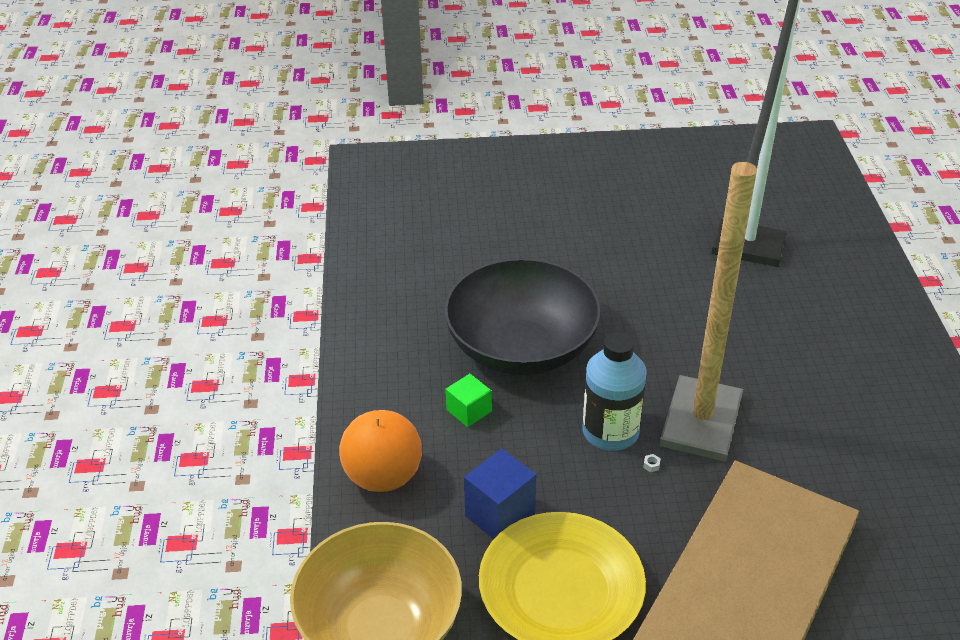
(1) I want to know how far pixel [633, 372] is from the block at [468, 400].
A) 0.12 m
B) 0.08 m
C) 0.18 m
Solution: C
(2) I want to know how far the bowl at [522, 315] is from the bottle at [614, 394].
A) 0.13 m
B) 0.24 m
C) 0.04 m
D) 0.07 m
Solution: B
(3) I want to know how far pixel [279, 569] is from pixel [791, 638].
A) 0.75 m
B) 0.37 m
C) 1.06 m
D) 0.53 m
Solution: C
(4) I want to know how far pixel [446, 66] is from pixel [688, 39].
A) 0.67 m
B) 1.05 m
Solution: A
